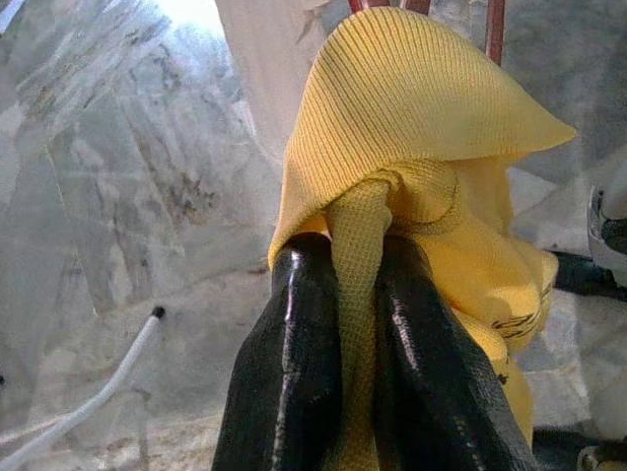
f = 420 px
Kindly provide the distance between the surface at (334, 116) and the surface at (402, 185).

About 0.8 inches.

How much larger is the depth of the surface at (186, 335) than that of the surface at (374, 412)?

35.7 inches, approximately.

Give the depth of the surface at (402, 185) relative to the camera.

The surface at (402, 185) sits about 3.2 inches away.

